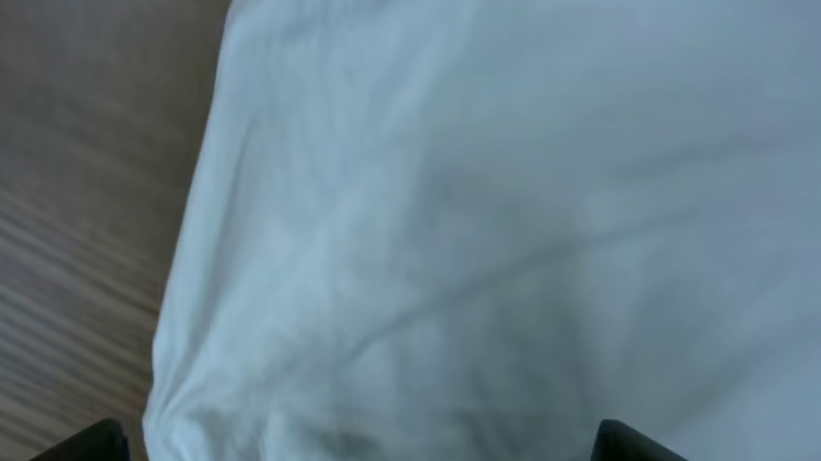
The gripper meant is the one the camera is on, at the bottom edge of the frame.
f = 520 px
Could you tell me how far to the left or right the white fabric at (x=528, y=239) is from the fingers in cm? Answer in JSON. Positive means right. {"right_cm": 7.2}
Distance the end effector must still advance to come level with the white fabric in cm? Answer in JSON. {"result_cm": 13.6}
